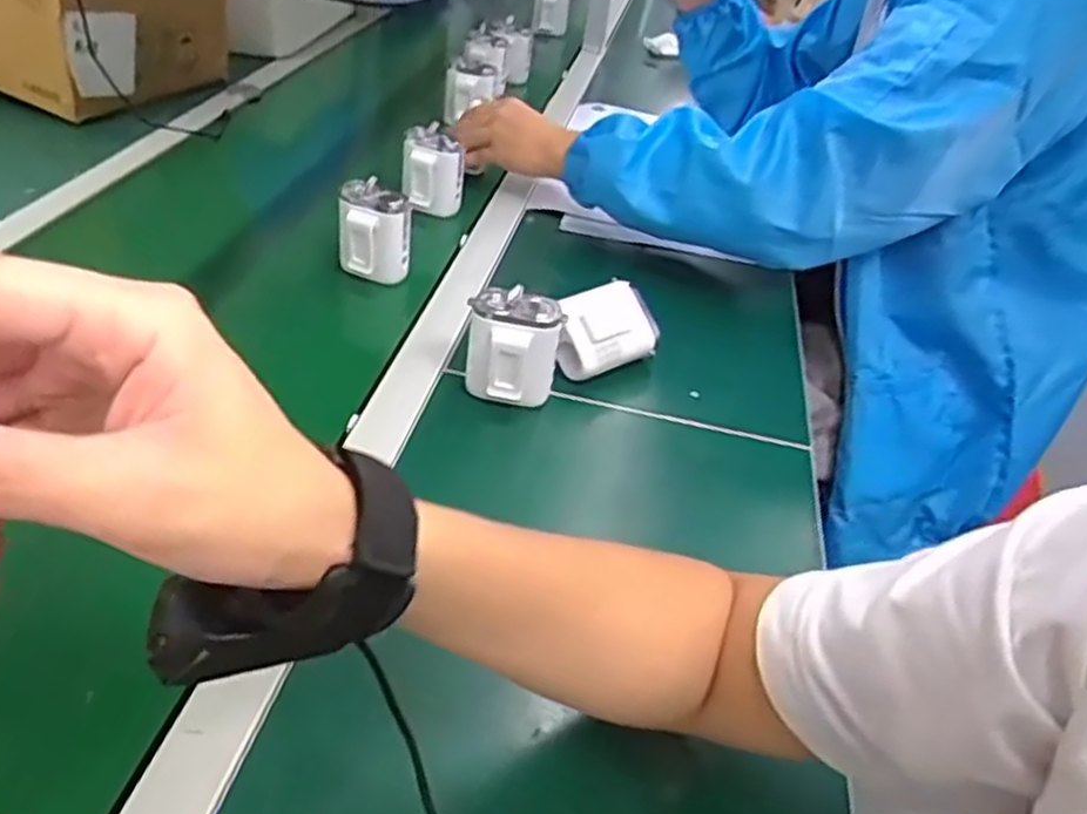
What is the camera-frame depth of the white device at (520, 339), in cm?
63.1
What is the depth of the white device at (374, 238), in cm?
78.4
